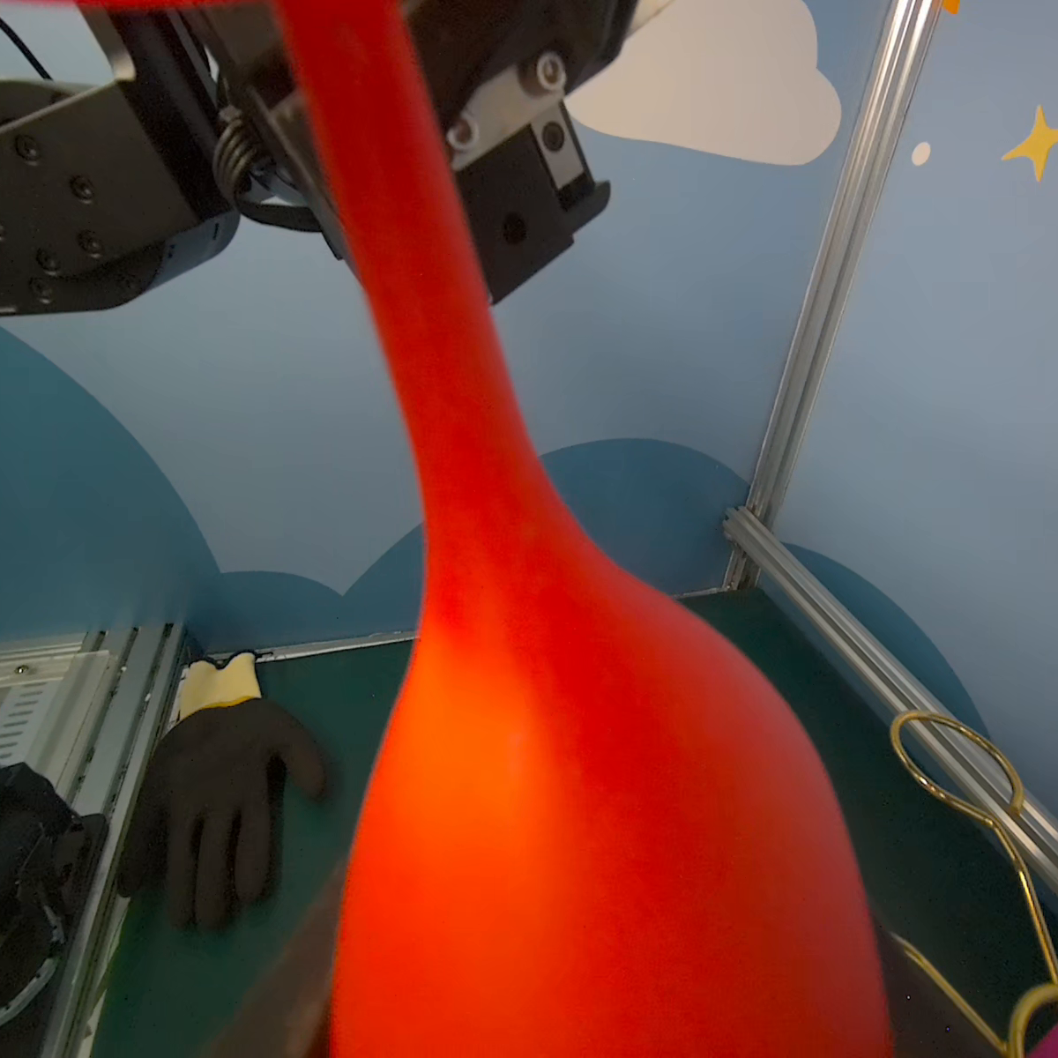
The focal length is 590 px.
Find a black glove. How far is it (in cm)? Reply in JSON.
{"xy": [197, 839], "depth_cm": 45.7}
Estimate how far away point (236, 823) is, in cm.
47.2
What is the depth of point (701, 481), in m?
0.809
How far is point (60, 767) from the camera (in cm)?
51.2
